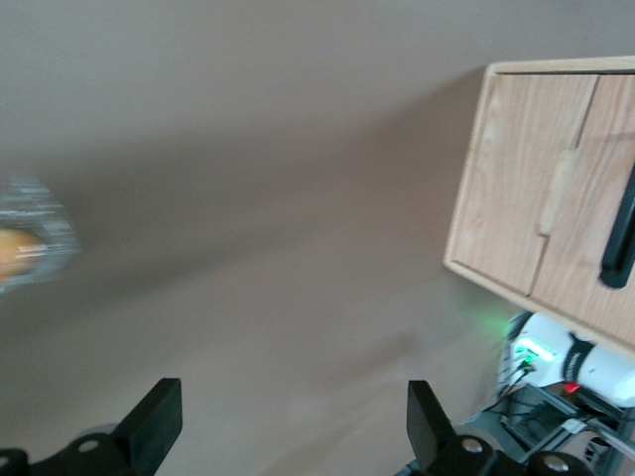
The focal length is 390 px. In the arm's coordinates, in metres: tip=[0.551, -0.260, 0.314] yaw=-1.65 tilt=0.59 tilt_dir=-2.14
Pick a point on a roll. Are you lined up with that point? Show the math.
Roll: pixel (20, 253)
Where the gripper would land: (158, 189)
Offset right in the image ≈ -0.129 m
Offset up in the image ≈ -0.034 m
Image right, in the arm's axes = (cos(yaw), sin(yaw)) = (cos(-1.65), sin(-1.65)) = (-0.079, -0.997)
Image up, in the arm's axes = (-sin(yaw), cos(yaw)) = (0.997, -0.079)
Move = offset right × image right + offset up × image up = -0.129 × (-0.079, -0.997) + (-0.034) × (0.997, -0.079) = (-0.024, 0.131) m
New position = tip + move = (0.551, -0.260) + (-0.024, 0.131) = (0.527, -0.129) m
Distance to move = √((-0.024)² + 0.131²) = 0.133 m
Lined up (within 0.02 m)? 0.133 ≥ 0.02, so no
